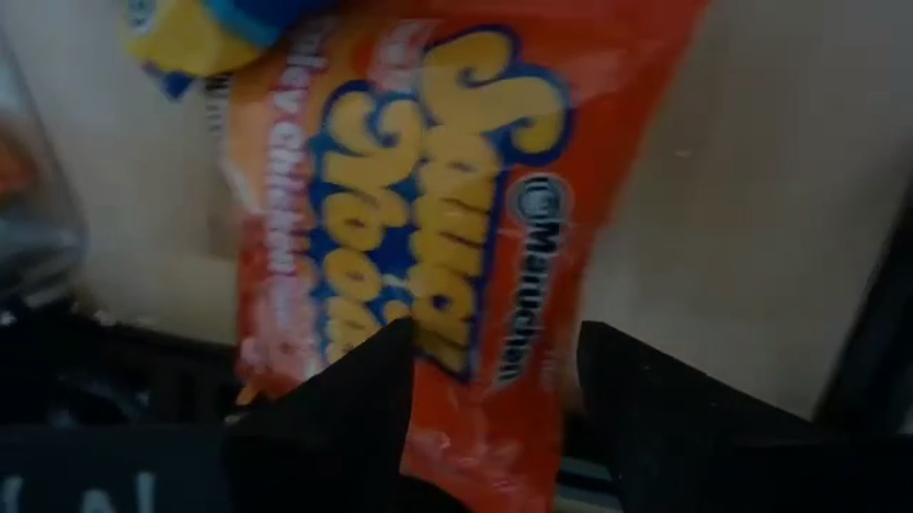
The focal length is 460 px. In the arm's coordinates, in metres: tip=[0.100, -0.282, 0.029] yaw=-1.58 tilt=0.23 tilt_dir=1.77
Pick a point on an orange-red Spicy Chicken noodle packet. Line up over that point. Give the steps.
Orange-red Spicy Chicken noodle packet: pixel (435, 123)
Going straight down, the gripper lands at: (502, 341)
Gap right in the picture ≈ -0.013 m
Gap up in the picture ≈ 0.050 m
Picture right, in the arm's axes = (cos(yaw), sin(yaw)) = (cos(-1.58), sin(-1.58)) = (-0.009, -1.000)
Picture up, in the arm's axes = (-sin(yaw), cos(yaw)) = (1.000, -0.009)
Move = gap right * picture right + gap up * picture up = -0.013 * (-0.009, -1.000) + 0.050 * (1.000, -0.009) = (0.050, 0.013) m
Target = tip + move = (0.100, -0.282) + (0.050, 0.013) = (0.150, -0.269) m
Distance to move = sqrt(0.050^2 + 0.013^2) = 0.052 m
Already lined up (within 0.02 m)? 0.052 >= 0.02, so no
